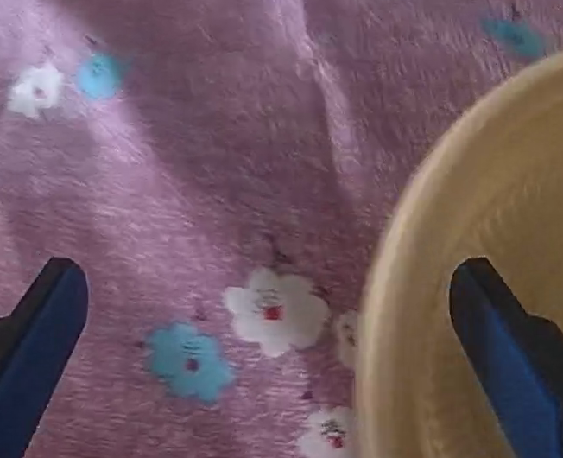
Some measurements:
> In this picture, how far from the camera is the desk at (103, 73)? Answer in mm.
166
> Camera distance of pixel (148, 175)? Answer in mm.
154
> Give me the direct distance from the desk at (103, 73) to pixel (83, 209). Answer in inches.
1.9
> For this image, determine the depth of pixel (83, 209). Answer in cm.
15.4
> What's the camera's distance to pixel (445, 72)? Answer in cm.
16.2
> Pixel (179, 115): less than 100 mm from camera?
no
